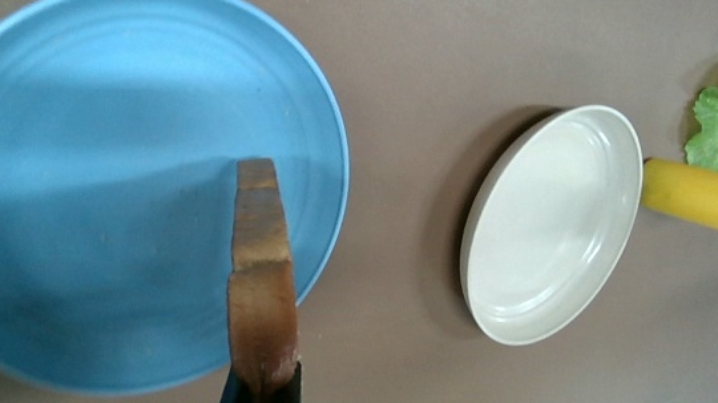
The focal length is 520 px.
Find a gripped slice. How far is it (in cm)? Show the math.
Position in the image: (261, 289)
Endpoints: (229, 278), (293, 276)
Size in pixels = √((293 - 229)² + (278 - 276)²) = 64 px
Real size ≈ 1.7 cm
Distance from the camera = focal length · real size / size in pixels = 520 · 1.7 / 64 = 13.8 cm
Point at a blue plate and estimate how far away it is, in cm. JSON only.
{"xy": [77, 144], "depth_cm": 22.9}
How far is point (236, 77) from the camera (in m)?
0.26
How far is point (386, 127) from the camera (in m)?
0.32
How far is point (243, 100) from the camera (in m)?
0.26
